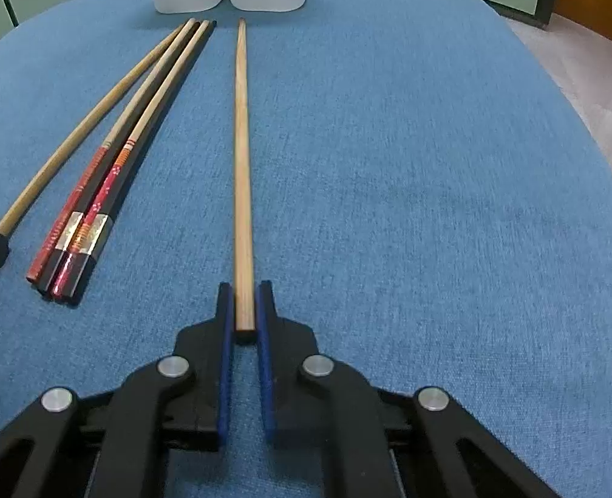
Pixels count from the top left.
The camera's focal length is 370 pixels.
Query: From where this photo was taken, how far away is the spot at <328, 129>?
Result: 17.8 centimetres
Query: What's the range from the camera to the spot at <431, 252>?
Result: 14.0 centimetres
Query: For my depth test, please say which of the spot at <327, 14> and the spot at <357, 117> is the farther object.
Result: the spot at <327, 14>
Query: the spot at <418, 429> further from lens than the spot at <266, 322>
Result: nope
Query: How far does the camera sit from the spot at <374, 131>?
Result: 17.8 centimetres
